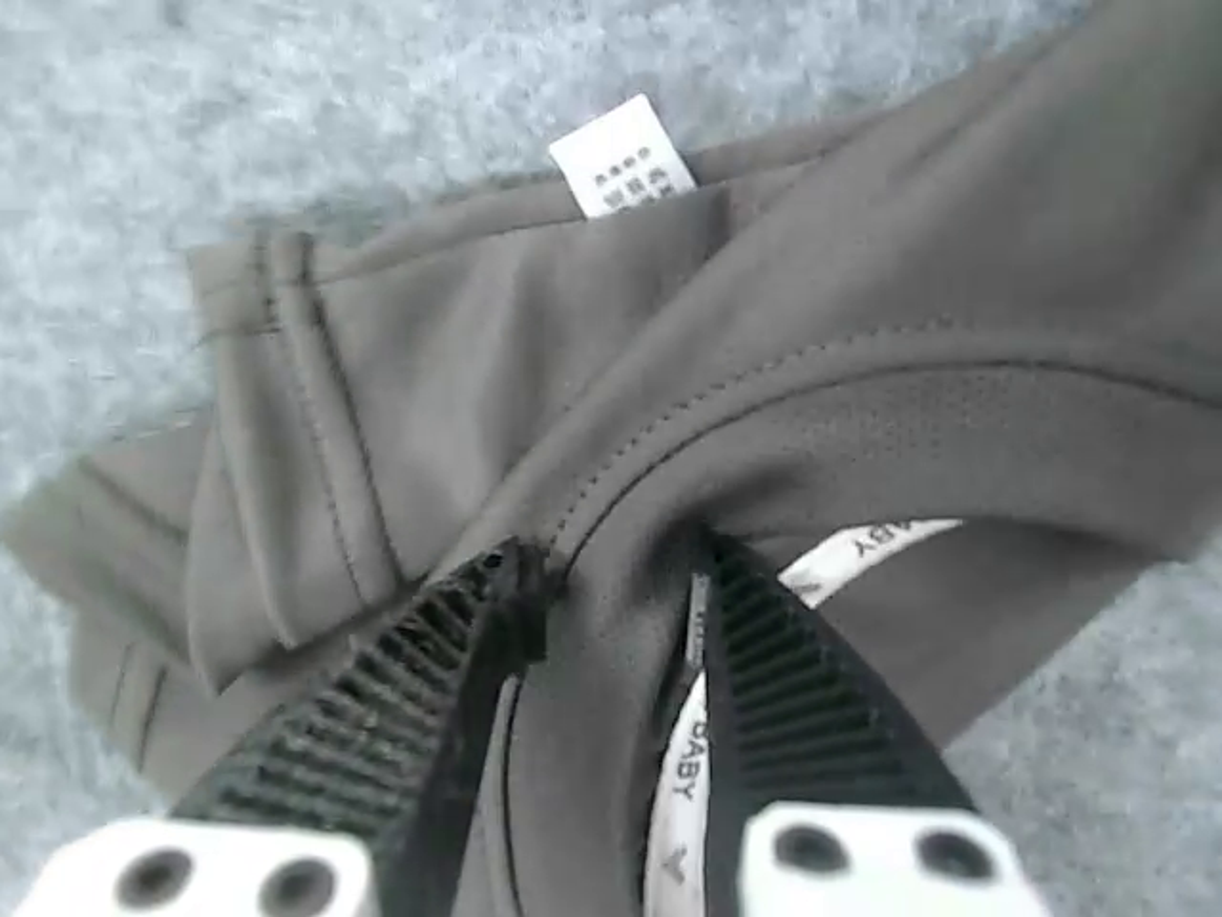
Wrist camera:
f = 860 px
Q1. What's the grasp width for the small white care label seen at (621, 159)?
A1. About 16 mm, judging by the image.

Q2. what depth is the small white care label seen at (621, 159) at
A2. It's 131 mm away.

